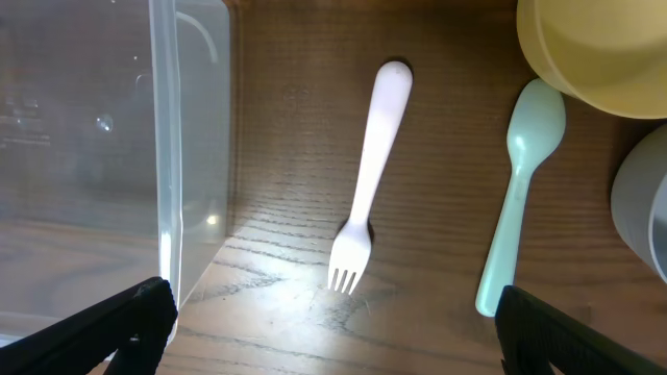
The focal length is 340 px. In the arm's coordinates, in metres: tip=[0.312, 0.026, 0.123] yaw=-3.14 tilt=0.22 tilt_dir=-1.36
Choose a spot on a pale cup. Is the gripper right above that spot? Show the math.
Pale cup: pixel (649, 208)
Spot straight below the gripper: (340, 196)
Gap right in the picture ≈ 0.158 m
Gap up in the picture ≈ 0.008 m (as if seen from straight overhead; perspective puts the point's pixel below the landing spot)
Picture right, in the arm's axes = (cos(yaw), sin(yaw)) = (cos(-3.14), sin(-3.14)) = (-1.000, -0.002)
Picture up, in the arm's axes = (-sin(yaw), cos(yaw)) = (0.002, -1.000)
Move = gap right × picture right + gap up × picture up = 0.158 × (-1.000, -0.002) + 0.008 × (0.002, -1.000) = (-0.158, -0.008) m
Goal = tip + move = (0.312, 0.026) + (-0.158, -0.008) = (0.154, 0.018) m
Length of the move = √((-0.158)² + (-0.008)²) = 0.158 m
Lined up (within 0.02 m)? 0.158 ≥ 0.02, so no
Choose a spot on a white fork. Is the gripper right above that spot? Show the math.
White fork: pixel (364, 178)
Spot straight below the gripper: (340, 196)
Gap right in the picture ≈ 0.015 m
Gap up in the picture ≈ 0.013 m
Picture right, in the arm's axes = (cos(yaw), sin(yaw)) = (cos(-3.14), sin(-3.14)) = (-1.000, -0.002)
Picture up, in the arm's axes = (-sin(yaw), cos(yaw)) = (0.002, -1.000)
Move = gap right × picture right + gap up × picture up = 0.015 × (-1.000, -0.002) + 0.013 × (0.002, -1.000) = (-0.015, -0.013) m
Goal = tip + move = (0.312, 0.026) + (-0.015, -0.013) = (0.297, 0.013) m
Length of the move = √((-0.015)² + (-0.013)²) = 0.01985 m
Lined up (within 0.02 m)? 0.01985 < 0.02, so yes
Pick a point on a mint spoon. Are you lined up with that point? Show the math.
Mint spoon: pixel (521, 188)
Spot straight below the gripper: (340, 196)
Gap right in the picture ≈ 0.114 m
Gap up in the picture ≈ 0.010 m
Picture right, in the arm's axes = (cos(yaw), sin(yaw)) = (cos(-3.14), sin(-3.14)) = (-1.000, -0.002)
Picture up, in the arm's axes = (-sin(yaw), cos(yaw)) = (0.002, -1.000)
Move = gap right × picture right + gap up × picture up = 0.114 × (-1.000, -0.002) + 0.010 × (0.002, -1.000) = (-0.114, -0.010) m
Goal = tip + move = (0.312, 0.026) + (-0.114, -0.010) = (0.198, 0.016) m
Length of the move = √((-0.114)² + (-0.010)²) = 0.114 m
Lined up (within 0.02 m)? 0.114 ≥ 0.02, so no
